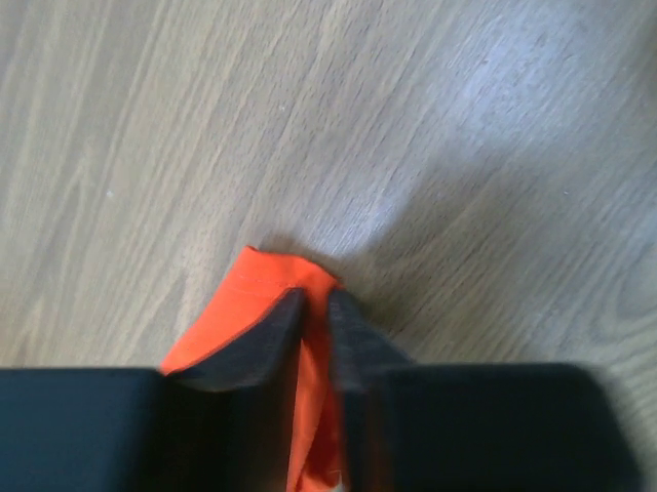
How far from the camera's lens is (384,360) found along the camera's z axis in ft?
0.268

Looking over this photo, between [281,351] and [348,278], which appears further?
[348,278]

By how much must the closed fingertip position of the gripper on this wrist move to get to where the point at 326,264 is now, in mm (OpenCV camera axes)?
(4, -11, 1)

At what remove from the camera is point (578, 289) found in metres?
0.120

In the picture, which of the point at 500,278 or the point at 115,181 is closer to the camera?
the point at 500,278

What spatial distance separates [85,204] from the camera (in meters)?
0.194

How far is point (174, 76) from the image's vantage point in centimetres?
16.0

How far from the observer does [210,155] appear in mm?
160

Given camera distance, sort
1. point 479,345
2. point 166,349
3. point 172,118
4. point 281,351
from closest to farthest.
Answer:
point 281,351, point 479,345, point 172,118, point 166,349

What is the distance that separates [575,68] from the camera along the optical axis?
11.0 cm

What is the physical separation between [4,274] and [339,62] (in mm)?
229

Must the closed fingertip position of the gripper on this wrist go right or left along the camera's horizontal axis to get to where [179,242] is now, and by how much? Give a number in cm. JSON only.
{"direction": "left", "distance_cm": 6.1}

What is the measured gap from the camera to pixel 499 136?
12.0 cm

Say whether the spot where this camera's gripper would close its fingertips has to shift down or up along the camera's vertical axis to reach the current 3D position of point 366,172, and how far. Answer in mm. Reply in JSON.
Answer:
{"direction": "up", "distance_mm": 43}

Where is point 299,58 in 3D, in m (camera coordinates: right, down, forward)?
(-0.011, -0.067, 0.139)

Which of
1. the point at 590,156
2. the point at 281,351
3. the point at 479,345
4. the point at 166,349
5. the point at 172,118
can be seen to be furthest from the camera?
the point at 166,349

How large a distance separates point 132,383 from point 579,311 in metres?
0.128

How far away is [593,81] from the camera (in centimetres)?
10.9

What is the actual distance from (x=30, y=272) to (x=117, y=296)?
67 mm

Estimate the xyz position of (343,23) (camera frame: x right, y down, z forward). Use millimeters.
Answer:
(4, -75, 131)

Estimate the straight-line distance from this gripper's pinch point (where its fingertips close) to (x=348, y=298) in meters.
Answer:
0.024

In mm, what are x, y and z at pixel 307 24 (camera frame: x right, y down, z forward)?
(-8, -77, 135)

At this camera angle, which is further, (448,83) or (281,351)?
(448,83)

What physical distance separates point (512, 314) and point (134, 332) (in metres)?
0.172

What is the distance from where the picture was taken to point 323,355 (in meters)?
0.142

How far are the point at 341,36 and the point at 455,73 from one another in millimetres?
40

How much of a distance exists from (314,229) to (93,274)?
12.6 centimetres
